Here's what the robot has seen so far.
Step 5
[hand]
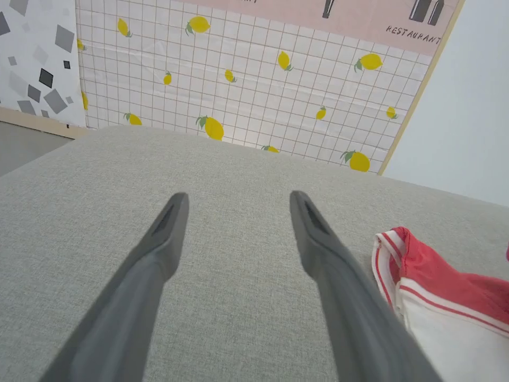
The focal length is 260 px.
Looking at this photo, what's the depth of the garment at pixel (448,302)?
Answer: The garment at pixel (448,302) has a depth from the camera of 0.244 m.
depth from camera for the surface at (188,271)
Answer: The depth of the surface at (188,271) is 0.239 m.
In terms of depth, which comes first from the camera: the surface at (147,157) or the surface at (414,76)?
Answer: Between the surface at (147,157) and the surface at (414,76), the one closer to the camera is the surface at (147,157).
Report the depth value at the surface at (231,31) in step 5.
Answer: Along the camera's viewing axis, the surface at (231,31) in step 5 is 0.847 m out.
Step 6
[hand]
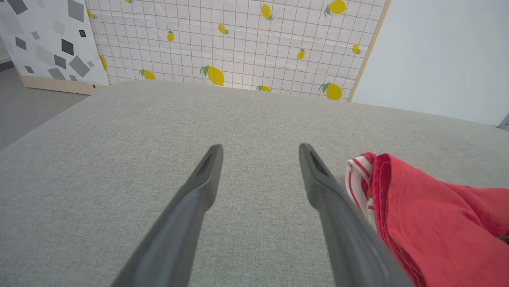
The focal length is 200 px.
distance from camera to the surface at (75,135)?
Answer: Along the camera's viewing axis, the surface at (75,135) is 0.271 m out.
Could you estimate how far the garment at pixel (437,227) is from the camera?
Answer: The garment at pixel (437,227) is at a depth of 0.171 m.
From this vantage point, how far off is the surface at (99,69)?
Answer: The distance between the lens and the surface at (99,69) is 0.966 m.
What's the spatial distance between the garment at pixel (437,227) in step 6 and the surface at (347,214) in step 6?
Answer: The 3D distance between the garment at pixel (437,227) in step 6 and the surface at (347,214) in step 6 comes to 0.185 m.
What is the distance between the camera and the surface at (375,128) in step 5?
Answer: Along the camera's viewing axis, the surface at (375,128) in step 5 is 0.977 m out.
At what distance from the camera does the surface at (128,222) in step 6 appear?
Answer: The camera sees the surface at (128,222) in step 6 at a depth of 0.180 m.
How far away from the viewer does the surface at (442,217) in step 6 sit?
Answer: Seen from the camera, the surface at (442,217) in step 6 lies at a depth of 0.178 m.
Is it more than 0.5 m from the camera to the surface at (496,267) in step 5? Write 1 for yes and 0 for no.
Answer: 0
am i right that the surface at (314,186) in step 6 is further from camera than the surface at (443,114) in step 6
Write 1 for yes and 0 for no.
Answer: 0
